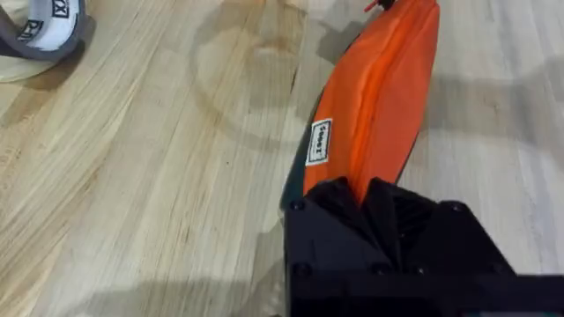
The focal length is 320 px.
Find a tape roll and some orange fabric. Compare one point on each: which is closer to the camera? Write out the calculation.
Tape roll: pixel (46, 40), depth ≈ 26.9 cm
Orange fabric: pixel (373, 101), depth ≈ 20.6 cm
Depths: 20.6 < 26.9
Closer to the camera: orange fabric
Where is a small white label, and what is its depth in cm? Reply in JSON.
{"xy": [318, 151], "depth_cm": 23.6}
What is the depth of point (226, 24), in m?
0.337
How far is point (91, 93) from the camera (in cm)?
28.3
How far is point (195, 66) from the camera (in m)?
0.309
